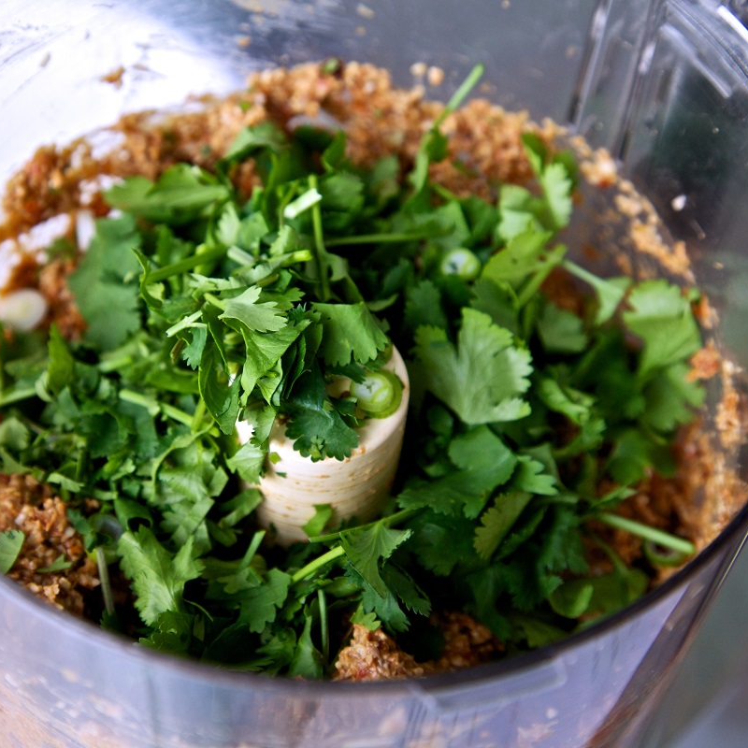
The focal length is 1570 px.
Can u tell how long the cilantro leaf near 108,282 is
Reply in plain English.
The maximum extent of the cilantro leaf near 108,282 is roughly 3 cm.
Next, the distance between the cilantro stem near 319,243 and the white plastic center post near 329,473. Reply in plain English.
The real-world distance between the cilantro stem near 319,243 and the white plastic center post near 329,473 is approximately 5 cm.
